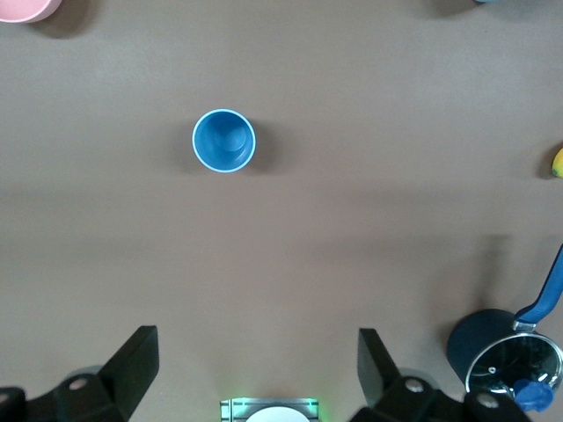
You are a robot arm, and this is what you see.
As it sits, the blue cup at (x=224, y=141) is 9.2 centimetres tall.
